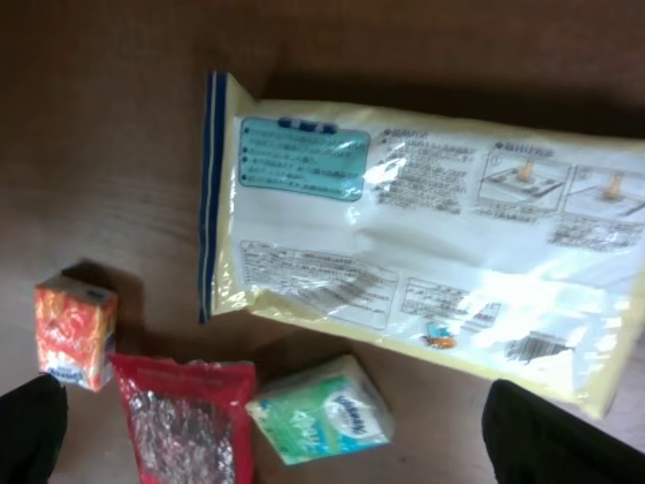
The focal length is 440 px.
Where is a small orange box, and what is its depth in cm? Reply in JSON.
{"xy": [75, 304], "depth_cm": 29.2}
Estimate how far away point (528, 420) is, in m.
0.08
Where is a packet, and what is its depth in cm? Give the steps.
Position in the image: (462, 242)
Endpoints: (427, 359), (458, 120)
Size in the image = √((458 - 427)² + (359 - 120)²) = 241 px
True size ≈ 11.5 cm
Depth = focal length · true size / size in the image = 440 · 11.5 / 241 = 21.0 cm
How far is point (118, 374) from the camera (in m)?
0.30
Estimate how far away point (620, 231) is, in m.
0.17
